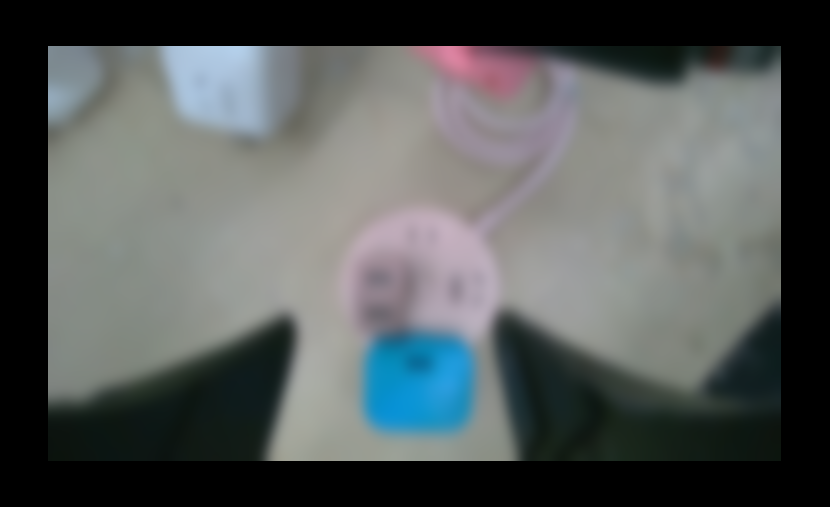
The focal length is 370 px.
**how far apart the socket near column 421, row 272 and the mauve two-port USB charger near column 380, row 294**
5.1 cm

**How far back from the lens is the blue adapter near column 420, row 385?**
21.8 cm

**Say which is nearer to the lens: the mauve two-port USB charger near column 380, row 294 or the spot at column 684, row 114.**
The mauve two-port USB charger near column 380, row 294

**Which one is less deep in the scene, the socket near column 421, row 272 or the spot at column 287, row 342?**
The spot at column 287, row 342

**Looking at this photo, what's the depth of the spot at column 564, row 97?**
25.0 cm

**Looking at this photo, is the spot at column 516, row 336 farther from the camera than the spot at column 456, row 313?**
No

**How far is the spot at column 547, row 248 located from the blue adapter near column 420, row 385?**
13.2 cm

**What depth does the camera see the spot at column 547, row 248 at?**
26.7 cm

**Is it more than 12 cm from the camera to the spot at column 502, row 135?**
Yes

